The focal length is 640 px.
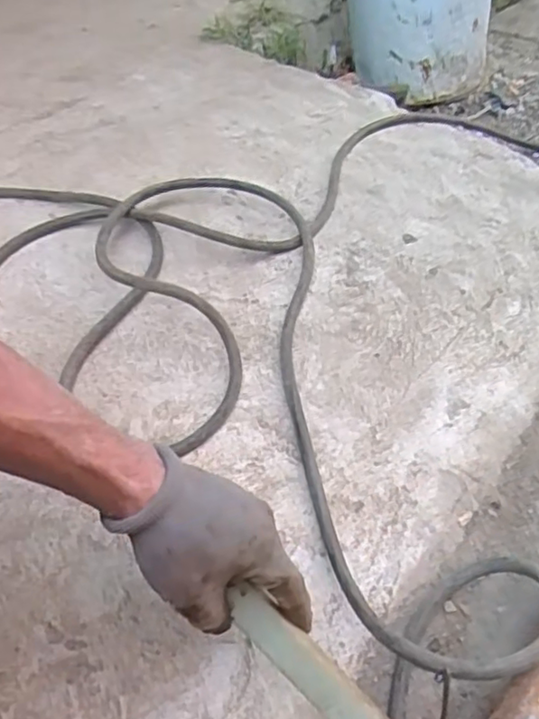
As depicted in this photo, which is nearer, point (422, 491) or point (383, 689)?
point (383, 689)

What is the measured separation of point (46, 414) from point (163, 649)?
0.227 meters

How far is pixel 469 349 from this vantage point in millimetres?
695

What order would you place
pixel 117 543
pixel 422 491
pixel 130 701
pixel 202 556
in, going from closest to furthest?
pixel 202 556 < pixel 130 701 < pixel 117 543 < pixel 422 491

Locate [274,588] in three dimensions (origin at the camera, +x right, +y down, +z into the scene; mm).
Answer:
(3, 149, 419)

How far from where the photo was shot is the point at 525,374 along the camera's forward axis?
702 mm

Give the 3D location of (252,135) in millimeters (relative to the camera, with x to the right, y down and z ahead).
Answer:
(-25, -335, 952)

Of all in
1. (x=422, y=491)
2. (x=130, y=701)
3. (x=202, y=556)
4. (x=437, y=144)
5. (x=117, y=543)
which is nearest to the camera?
(x=202, y=556)

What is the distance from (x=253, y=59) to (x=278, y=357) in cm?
74.0

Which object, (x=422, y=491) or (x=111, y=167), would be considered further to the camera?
(x=111, y=167)

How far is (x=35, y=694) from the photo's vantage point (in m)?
0.472

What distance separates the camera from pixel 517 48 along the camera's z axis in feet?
5.082

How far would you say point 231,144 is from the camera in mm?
937

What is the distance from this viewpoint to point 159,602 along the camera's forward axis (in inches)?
19.91

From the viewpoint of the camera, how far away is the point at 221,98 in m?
1.021

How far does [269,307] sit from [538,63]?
46.33 inches

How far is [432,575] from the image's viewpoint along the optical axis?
56.3 cm

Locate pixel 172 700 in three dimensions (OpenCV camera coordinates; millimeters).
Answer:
(-69, 246, 469)

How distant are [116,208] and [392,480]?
45.2 cm

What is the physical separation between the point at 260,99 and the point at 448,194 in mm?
359

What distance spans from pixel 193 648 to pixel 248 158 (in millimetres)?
655

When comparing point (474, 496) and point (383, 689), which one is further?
point (474, 496)

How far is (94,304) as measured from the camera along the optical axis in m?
0.702
